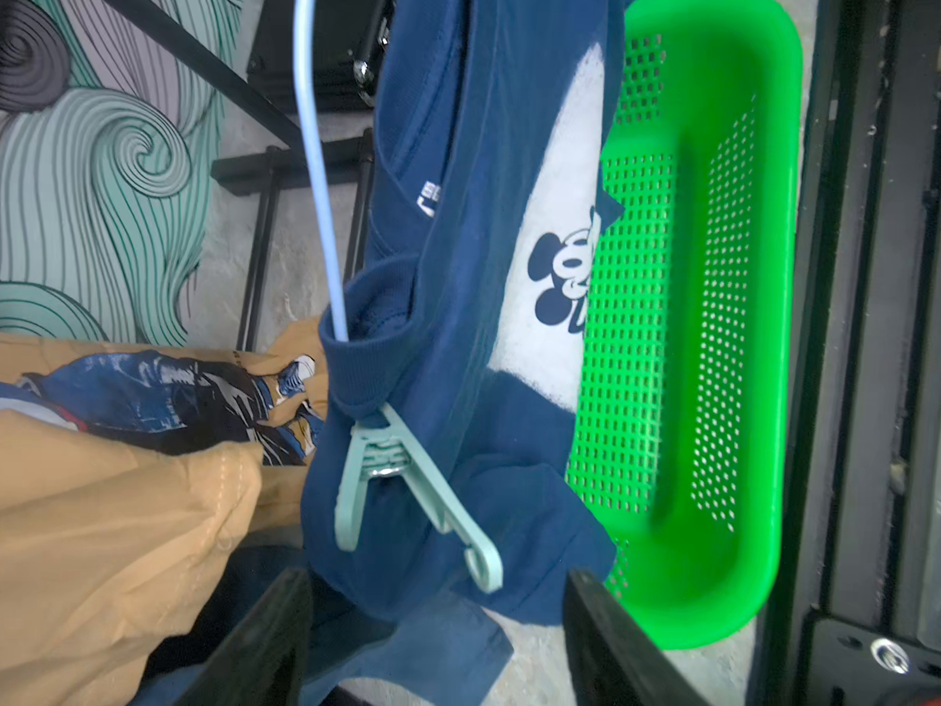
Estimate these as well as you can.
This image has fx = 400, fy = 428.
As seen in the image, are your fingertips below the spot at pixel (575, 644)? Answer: no
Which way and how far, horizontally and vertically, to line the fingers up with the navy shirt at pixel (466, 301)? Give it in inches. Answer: right by 0.5 inches / up by 1.5 inches
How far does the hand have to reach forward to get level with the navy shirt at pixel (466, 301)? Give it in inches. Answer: 3.0 inches
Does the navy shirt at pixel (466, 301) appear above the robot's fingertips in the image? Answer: yes
